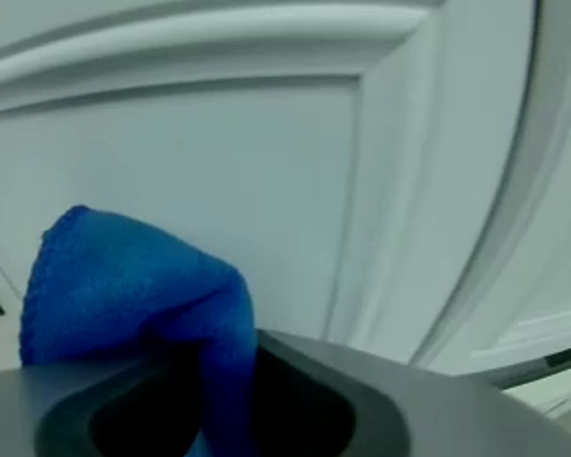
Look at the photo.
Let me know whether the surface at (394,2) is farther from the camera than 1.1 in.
Yes.

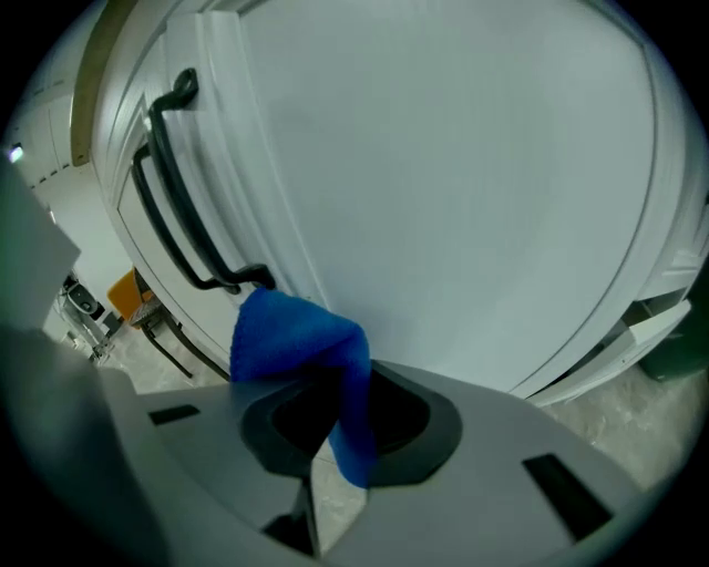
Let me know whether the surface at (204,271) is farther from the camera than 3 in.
Yes.

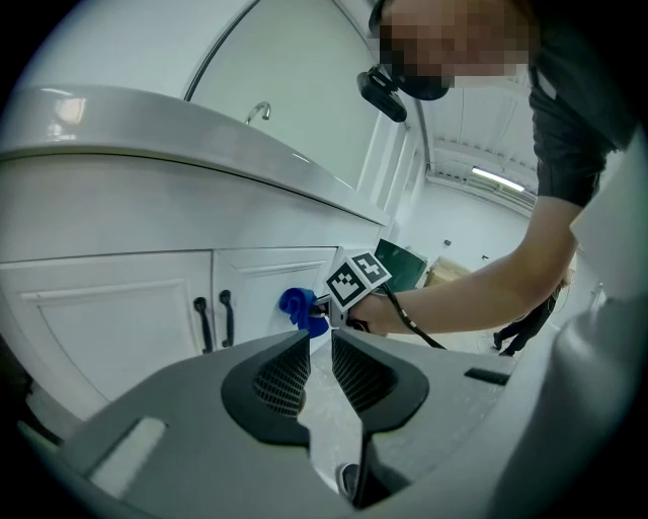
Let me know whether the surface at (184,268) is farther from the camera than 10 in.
No.

